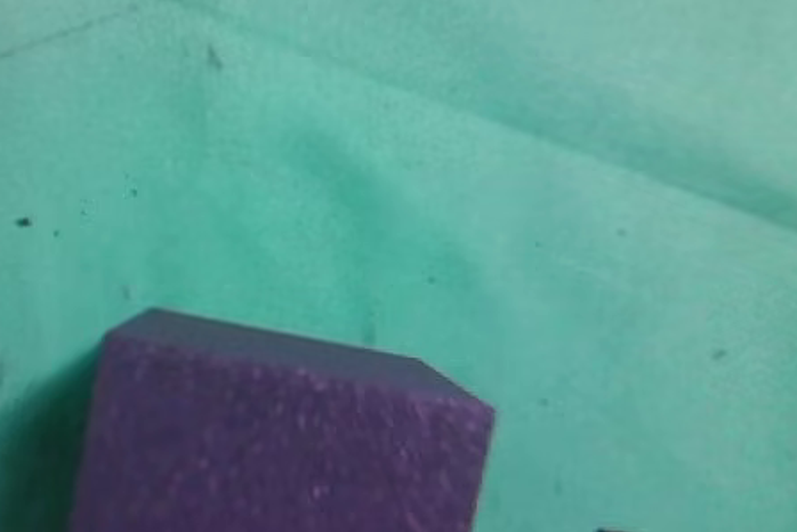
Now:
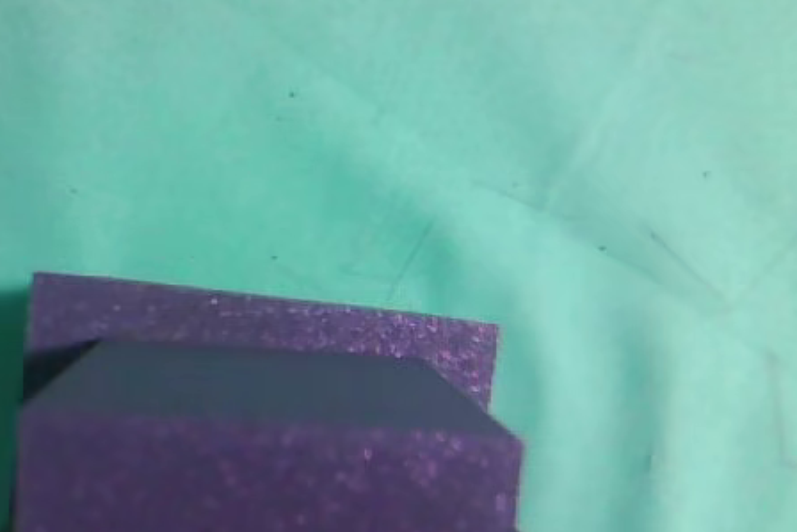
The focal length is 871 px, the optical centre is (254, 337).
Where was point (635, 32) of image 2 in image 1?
out of view
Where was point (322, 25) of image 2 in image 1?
out of view
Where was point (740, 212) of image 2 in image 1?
out of view
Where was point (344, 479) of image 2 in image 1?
moved
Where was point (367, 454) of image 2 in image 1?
moved
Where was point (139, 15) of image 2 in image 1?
out of view
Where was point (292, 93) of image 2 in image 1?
out of view
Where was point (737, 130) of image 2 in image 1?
out of view
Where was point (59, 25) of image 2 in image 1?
out of view
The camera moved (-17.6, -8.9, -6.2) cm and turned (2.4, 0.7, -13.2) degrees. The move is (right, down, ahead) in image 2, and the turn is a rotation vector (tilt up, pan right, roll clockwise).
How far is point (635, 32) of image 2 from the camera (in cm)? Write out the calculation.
Same point in image 1: out of view, so can't triangulate
Depth ≈ 23.3 cm
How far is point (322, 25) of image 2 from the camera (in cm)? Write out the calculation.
Same point in image 1: out of view, so can't triangulate
Depth ≈ 22.9 cm
